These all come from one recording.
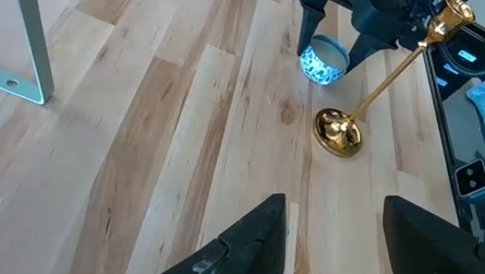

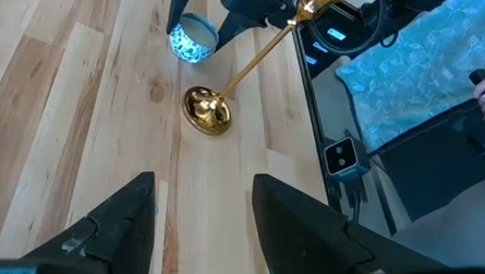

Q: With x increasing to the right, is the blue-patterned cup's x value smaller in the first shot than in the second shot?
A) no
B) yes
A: A
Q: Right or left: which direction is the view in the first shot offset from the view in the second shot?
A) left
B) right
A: A
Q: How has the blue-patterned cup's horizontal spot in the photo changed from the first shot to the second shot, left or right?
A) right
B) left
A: B
